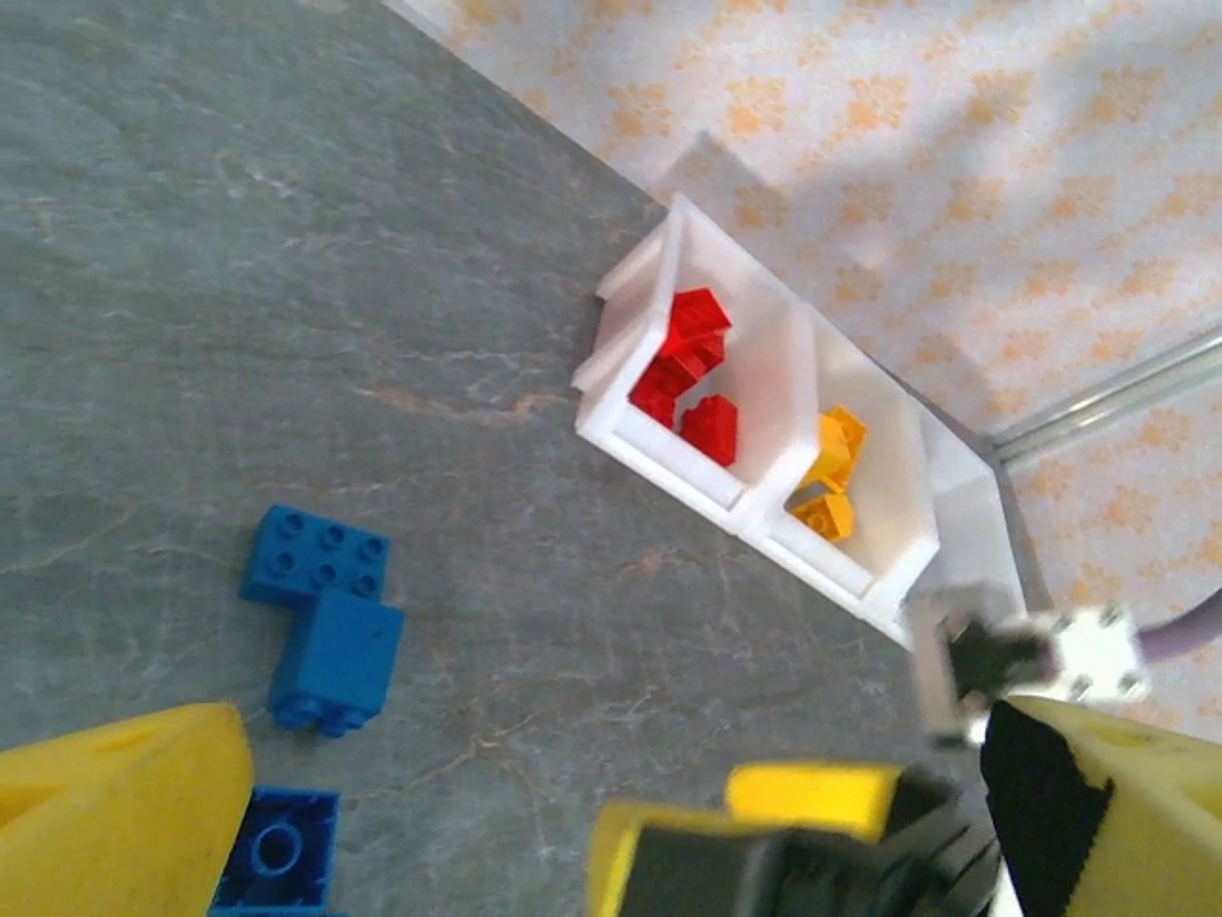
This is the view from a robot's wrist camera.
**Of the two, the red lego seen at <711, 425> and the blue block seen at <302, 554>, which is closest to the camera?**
The blue block is closer to the camera.

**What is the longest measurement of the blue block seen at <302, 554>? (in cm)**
5 cm.

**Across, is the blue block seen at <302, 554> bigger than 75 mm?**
Nope.

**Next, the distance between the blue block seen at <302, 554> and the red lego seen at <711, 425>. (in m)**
I get 0.27 m.

